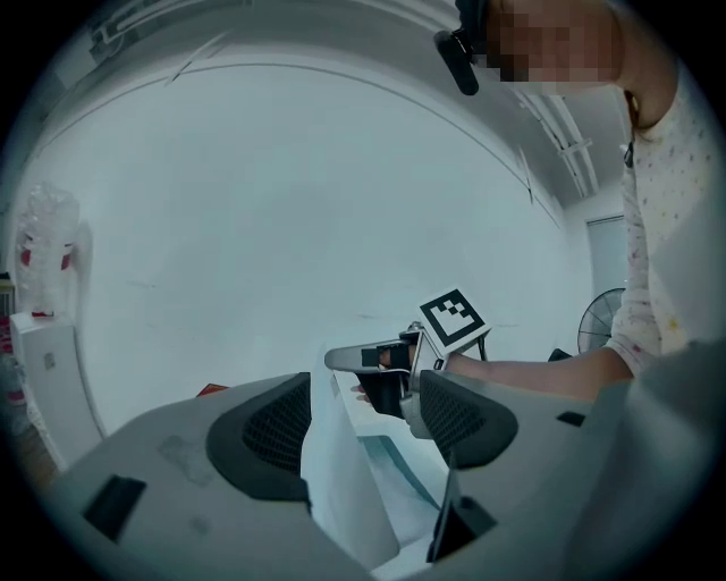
* **the spot at [331, 435] camera depth:** 46 cm.
* **more distant: the spot at [335, 187] or the spot at [439, 217]:** The spot at [439, 217].
* **camera proximity the spot at [432, 159] vs the spot at [346, 158]:** The spot at [346, 158].
* **camera range to the spot at [386, 284]:** 53 cm.
* **the spot at [216, 240] observed depth:** 38 cm.
* **d(the spot at [335, 187], the spot at [439, 217]):** 40 cm.
* **the spot at [346, 158] ↔ the spot at [432, 159] distance:** 40 cm.
